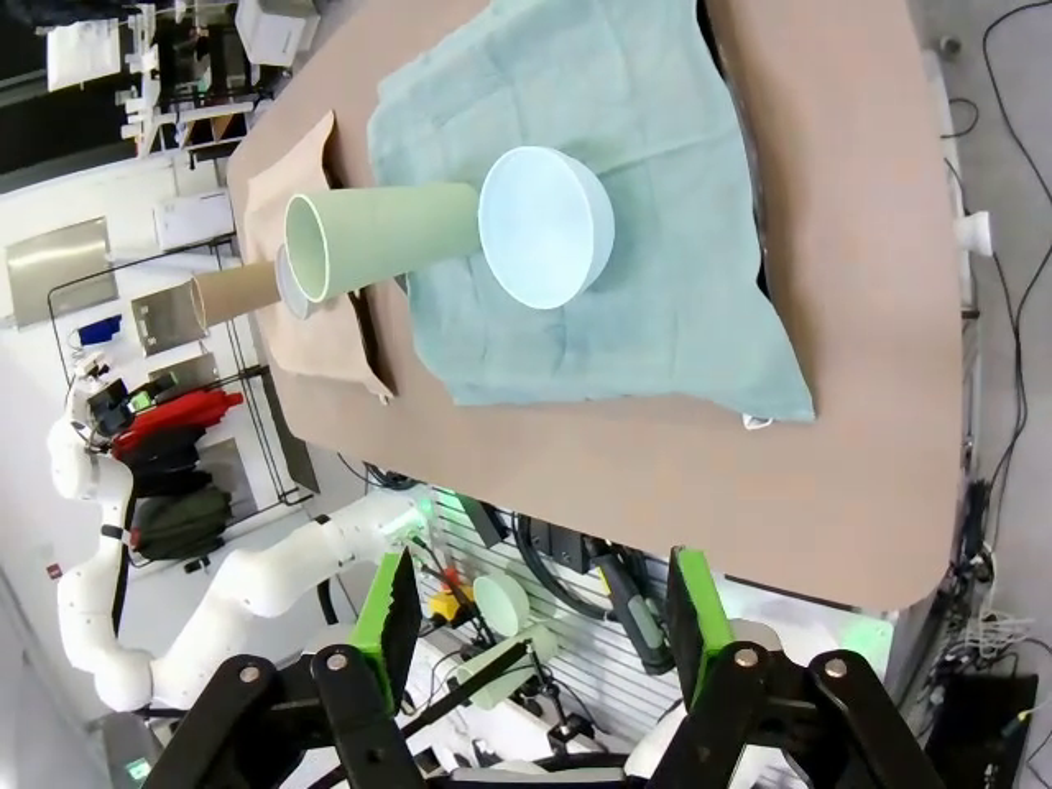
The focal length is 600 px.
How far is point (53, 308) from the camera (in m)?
3.055
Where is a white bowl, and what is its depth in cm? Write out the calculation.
Position in the image: (546, 212)
Endpoints: (546, 148), (546, 308)
Size in pixels = 308 - 148 = 160 px
Physical size: about 11.2 cm
Distance from the camera = focal length * physical size / size in pixels = 600 * 11.2 / 160 = 42.0 cm
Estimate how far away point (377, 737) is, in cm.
8.3
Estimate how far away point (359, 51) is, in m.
0.583
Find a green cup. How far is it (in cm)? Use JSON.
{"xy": [352, 239], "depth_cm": 40.6}
